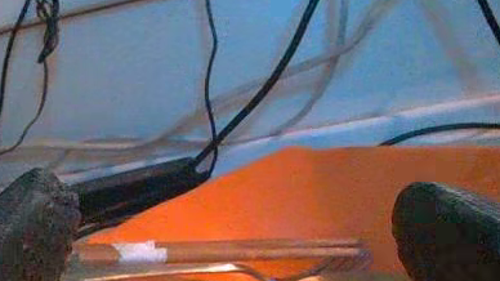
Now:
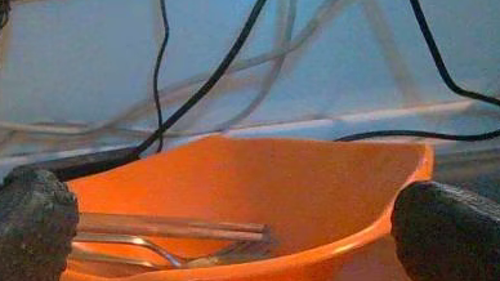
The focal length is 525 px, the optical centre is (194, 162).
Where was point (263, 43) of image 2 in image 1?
[316, 44]
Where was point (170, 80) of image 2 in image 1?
[221, 89]
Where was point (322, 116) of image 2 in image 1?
[381, 114]
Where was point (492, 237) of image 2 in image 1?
on the gripper
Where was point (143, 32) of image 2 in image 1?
[191, 42]
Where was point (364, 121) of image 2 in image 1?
[426, 116]
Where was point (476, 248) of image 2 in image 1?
on the gripper
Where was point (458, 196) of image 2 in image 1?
on the gripper
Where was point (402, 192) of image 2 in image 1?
on the gripper
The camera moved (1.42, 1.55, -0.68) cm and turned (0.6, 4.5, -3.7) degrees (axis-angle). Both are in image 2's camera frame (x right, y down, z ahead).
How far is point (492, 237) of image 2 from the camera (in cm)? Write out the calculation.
In image 1: it moves with the camera, so can't triangulate
Depth ≈ 7.4 cm
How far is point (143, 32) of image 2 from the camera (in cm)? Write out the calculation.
In image 1: (191, 42)
Lens distortion: small
Corrected for the turn = (191, 42) rotated by (-0.6, -4.5, 3.7) degrees = (157, 46)
Disparity in x = 157 - 143 = 14 px
Pixels from centre = 157 - 194 = -37 px
Depth = (focal length × move right - pixels from centre × move ahead) / disparity = (525 × 1.42 - (-37) × (-0.68)) / 14 = (745.5 - 25.16) / 14 = 720.34 / 14 = 51.5 cm
